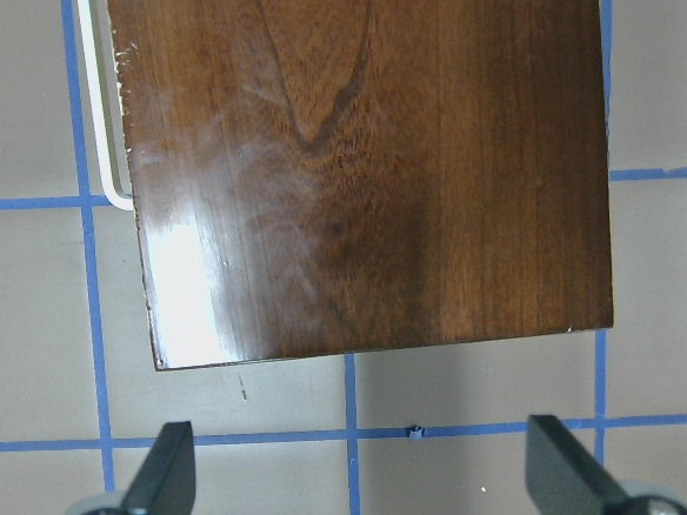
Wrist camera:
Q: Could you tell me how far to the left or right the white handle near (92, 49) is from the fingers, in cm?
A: 15.3 centimetres to the left
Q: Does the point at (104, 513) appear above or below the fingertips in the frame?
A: below
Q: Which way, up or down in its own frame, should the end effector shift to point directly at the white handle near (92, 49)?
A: up
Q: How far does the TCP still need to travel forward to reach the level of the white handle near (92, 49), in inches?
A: around 7.9 inches
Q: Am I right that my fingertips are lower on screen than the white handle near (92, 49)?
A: yes
